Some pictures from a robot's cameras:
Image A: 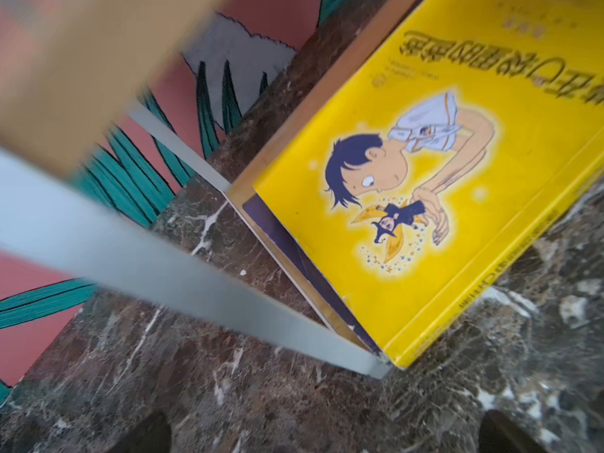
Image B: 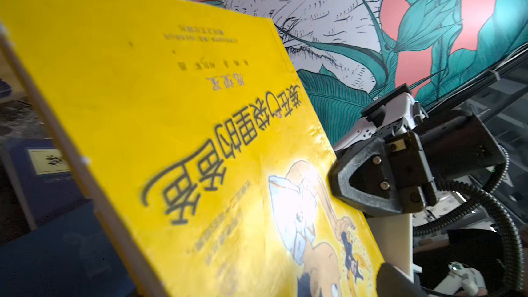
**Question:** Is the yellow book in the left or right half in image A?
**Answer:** Right.

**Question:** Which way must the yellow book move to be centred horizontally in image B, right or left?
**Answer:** Right.

